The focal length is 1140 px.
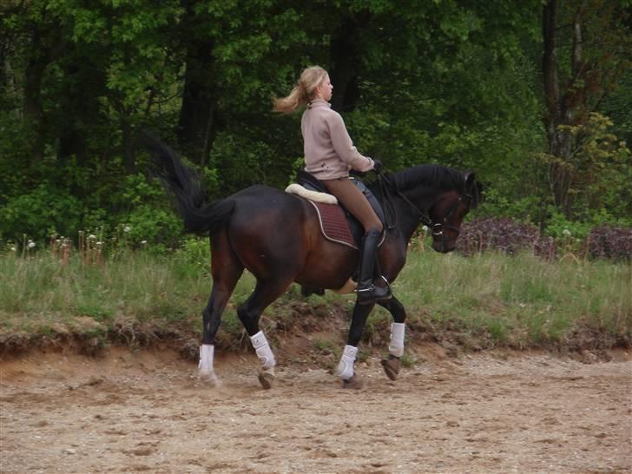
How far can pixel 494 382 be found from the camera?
1106 centimetres

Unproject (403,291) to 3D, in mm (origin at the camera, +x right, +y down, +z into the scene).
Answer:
(1000, 622, 13039)

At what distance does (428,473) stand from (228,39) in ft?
43.1

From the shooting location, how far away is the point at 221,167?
21.9m

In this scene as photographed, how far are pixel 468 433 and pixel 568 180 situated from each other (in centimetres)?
1461

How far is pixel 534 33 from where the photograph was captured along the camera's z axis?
22484mm

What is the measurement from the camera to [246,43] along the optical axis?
1881 cm

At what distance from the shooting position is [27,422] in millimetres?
8344

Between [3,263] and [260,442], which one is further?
[3,263]

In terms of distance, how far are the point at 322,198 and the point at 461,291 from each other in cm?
377

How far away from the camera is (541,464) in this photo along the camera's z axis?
24.4 ft

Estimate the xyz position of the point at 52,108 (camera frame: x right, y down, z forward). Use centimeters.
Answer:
(-492, -239, 2127)

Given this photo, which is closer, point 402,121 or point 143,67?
point 143,67

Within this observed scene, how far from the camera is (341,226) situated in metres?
10.3

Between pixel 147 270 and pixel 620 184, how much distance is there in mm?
12802

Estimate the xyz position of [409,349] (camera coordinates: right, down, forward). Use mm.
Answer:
(997, 1201, 12156)

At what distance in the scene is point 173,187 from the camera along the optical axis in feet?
33.7

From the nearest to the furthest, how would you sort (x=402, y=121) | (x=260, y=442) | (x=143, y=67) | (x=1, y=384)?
(x=260, y=442) → (x=1, y=384) → (x=143, y=67) → (x=402, y=121)

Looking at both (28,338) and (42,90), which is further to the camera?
(42,90)

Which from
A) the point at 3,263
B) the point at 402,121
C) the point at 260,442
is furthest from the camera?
the point at 402,121

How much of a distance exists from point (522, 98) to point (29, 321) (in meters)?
16.5

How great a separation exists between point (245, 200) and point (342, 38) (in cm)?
1258

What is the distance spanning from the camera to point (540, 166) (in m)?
24.5
